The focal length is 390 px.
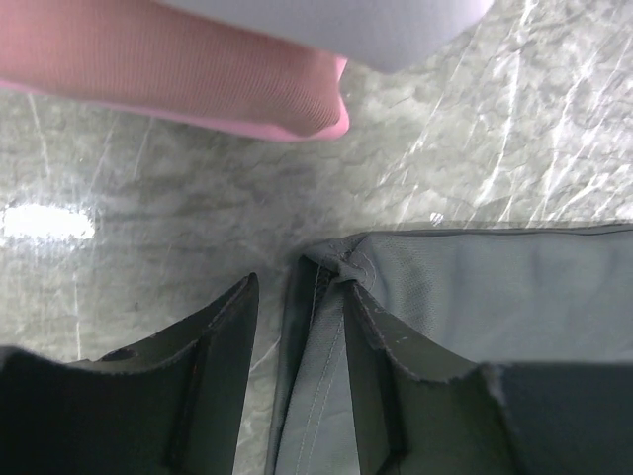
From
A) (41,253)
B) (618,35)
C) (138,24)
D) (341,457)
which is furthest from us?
(341,457)

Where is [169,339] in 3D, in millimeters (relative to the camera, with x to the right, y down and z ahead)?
(-32, 22, 85)

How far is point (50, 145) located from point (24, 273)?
4.3cm

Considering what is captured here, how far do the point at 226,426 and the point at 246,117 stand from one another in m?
0.079

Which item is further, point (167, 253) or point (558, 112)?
point (558, 112)

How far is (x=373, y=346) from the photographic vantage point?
0.271ft

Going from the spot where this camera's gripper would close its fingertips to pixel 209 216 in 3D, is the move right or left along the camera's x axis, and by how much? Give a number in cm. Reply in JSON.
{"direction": "left", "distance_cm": 3.1}

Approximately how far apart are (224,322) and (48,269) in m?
0.069

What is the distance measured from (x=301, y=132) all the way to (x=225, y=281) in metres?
0.073

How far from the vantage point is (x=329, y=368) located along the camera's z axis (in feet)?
0.593

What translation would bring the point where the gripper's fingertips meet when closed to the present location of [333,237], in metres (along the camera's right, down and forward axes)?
(0.013, -0.019, 0.008)

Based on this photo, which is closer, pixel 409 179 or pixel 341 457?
pixel 409 179

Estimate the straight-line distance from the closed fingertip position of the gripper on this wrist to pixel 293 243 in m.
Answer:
0.017

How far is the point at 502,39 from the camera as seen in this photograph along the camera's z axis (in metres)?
0.150

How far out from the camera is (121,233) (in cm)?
12.8

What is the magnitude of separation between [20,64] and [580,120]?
21.1 cm

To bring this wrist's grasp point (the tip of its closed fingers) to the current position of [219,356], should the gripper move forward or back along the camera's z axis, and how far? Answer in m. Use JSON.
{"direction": "back", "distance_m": 0.055}

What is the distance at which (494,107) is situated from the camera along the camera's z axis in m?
0.161

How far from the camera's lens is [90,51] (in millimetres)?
67

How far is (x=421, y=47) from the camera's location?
0.061 m

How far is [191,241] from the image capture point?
0.450ft

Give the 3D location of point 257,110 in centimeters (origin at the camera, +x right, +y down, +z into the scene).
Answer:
(-1.3, -2.9, 8.6)

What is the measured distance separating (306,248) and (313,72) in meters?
0.085

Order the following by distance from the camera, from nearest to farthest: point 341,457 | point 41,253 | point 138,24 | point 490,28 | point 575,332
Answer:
point 138,24
point 41,253
point 490,28
point 341,457
point 575,332

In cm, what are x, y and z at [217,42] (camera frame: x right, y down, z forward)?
(-1.8, -3.6, 7.0)

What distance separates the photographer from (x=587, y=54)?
0.167 metres

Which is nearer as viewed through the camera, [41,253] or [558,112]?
[41,253]
